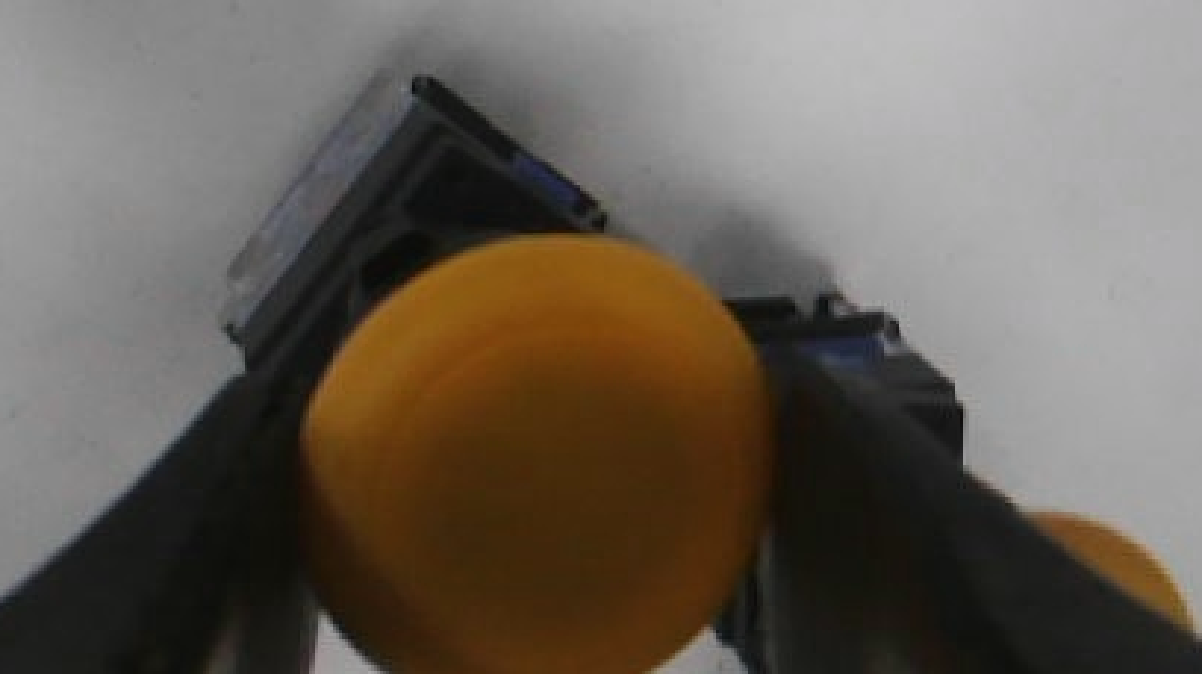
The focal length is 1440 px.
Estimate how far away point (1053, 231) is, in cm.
21.0
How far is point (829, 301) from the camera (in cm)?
20.2
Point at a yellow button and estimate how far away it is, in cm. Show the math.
Pixel: (537, 434)
Opposite edges: (304, 472), (770, 472)
Apparent size = 770 - 304 = 466 px
Physical size ≈ 3.8 cm
Depth = focal length · physical size / apparent size = 1440 · 3.8 / 466 = 11.7 cm
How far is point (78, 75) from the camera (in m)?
0.178
